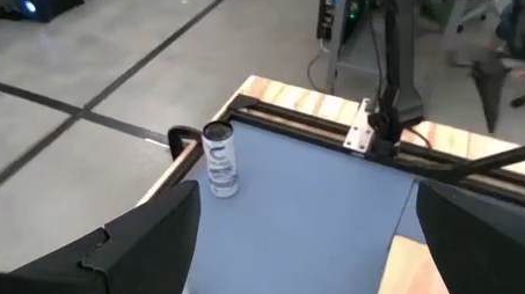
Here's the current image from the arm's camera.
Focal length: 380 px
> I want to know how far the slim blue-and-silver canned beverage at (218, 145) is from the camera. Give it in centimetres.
64.2 cm
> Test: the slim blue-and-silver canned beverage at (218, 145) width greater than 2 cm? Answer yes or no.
yes
